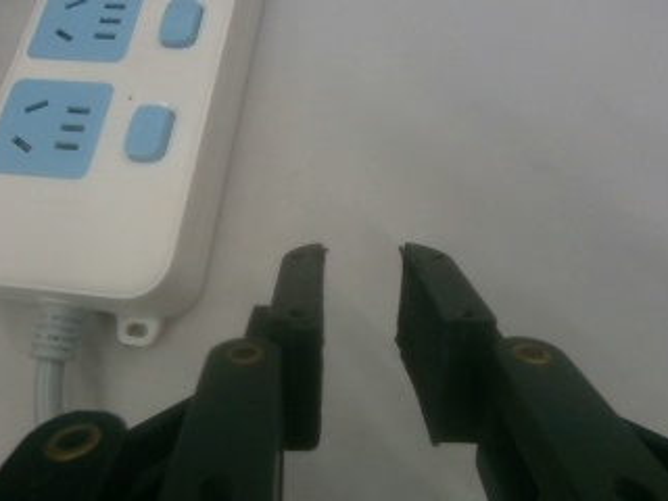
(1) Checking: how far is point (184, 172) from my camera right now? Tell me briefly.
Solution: It's about 13.0 centimeters away.
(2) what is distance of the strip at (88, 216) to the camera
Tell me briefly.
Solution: Roughly 12.6 centimeters.
